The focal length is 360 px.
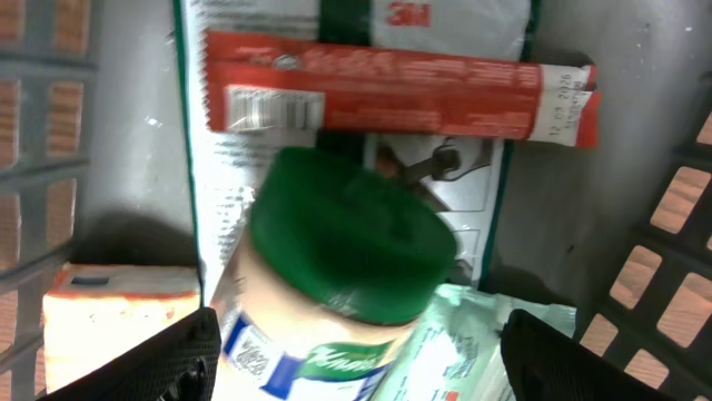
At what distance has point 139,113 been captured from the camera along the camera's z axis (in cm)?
14.3

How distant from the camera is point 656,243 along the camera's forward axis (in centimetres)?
15.1

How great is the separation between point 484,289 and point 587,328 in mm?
54

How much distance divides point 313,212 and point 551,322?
0.14m

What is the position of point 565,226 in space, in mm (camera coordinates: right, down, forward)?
(97, 12, 169)

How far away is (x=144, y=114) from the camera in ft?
0.47

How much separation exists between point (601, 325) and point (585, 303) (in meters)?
0.01

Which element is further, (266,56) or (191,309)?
(191,309)

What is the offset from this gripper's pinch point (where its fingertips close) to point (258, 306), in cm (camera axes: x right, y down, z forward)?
(-2.7, -0.5, 0.4)

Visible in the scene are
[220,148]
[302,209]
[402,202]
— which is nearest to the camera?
[302,209]

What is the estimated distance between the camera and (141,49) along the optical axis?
13.5 centimetres

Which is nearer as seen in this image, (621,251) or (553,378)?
(553,378)

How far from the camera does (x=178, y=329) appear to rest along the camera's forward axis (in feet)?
0.27

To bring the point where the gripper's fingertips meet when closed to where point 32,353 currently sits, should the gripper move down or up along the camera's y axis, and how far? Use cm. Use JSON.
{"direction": "down", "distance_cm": 2.6}

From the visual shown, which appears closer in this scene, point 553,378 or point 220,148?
point 553,378

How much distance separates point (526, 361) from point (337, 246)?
5.1 cm

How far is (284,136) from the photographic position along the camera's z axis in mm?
140

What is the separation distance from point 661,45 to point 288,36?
149 millimetres

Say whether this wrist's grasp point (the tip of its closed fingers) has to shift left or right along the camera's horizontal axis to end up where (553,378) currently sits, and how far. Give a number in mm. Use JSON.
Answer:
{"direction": "right", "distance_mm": 39}

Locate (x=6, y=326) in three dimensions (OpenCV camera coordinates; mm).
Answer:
(-125, 44, 127)

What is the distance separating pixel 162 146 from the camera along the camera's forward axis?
148 millimetres

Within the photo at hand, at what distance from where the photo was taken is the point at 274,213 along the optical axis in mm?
99

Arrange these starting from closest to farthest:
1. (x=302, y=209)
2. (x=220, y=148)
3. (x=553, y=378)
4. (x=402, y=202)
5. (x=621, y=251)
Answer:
(x=553, y=378) → (x=302, y=209) → (x=402, y=202) → (x=220, y=148) → (x=621, y=251)

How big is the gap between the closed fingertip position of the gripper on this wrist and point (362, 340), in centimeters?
0.5

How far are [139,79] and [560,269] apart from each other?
0.666 ft

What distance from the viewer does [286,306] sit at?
0.313 ft

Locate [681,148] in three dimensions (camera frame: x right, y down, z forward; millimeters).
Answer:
(136, -22, 150)
